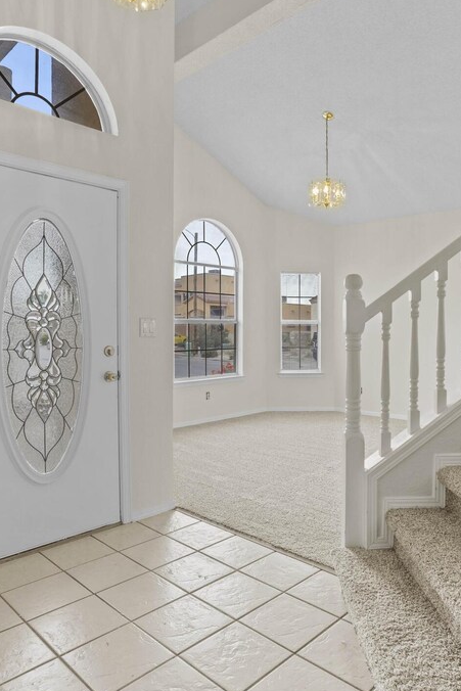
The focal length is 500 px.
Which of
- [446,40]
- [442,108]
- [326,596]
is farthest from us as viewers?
[442,108]

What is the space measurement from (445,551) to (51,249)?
2402mm

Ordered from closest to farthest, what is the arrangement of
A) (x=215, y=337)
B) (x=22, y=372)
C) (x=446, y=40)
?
(x=22, y=372), (x=446, y=40), (x=215, y=337)

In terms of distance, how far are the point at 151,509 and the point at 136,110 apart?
2.46 m

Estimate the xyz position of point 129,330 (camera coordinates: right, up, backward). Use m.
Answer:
(-0.61, 0.09, -3.08)

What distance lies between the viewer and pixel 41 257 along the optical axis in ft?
8.98

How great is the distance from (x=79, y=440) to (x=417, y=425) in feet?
6.04

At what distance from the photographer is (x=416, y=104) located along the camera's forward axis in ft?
15.4

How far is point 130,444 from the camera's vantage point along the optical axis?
3.10m

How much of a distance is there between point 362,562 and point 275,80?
175 inches

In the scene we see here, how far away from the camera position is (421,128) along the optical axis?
5.00 metres

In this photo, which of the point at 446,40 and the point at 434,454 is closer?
the point at 434,454

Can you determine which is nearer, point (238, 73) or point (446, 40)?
point (446, 40)

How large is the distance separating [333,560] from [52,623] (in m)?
1.32

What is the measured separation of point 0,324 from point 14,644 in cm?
145

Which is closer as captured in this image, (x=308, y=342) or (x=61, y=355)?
(x=61, y=355)

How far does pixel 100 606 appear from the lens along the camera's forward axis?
2.16 metres

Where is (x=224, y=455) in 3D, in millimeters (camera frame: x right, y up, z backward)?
(-54, -1054, -4761)

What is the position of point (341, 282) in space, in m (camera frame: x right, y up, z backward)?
(1.62, 0.90, -7.22)

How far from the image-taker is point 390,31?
157 inches

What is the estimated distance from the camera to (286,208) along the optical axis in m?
7.16

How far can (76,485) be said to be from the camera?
9.41 feet

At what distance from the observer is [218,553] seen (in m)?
2.65
